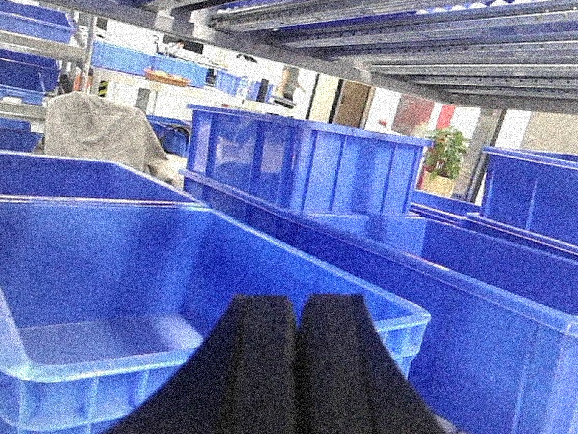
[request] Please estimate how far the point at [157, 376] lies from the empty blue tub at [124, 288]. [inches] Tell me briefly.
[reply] approx 15.5 inches
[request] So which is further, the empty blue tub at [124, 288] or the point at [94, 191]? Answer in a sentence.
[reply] That's the point at [94, 191].
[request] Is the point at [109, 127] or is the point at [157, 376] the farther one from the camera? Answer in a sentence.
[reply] I think the point at [109, 127].
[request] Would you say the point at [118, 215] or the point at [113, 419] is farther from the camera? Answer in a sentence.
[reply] I'd go with the point at [118, 215].
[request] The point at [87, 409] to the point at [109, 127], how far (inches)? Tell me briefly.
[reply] 74.7 inches
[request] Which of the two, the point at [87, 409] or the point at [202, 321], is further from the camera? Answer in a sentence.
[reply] The point at [202, 321] is the farther one.
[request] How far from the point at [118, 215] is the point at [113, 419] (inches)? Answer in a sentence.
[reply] It comes to 15.1 inches.
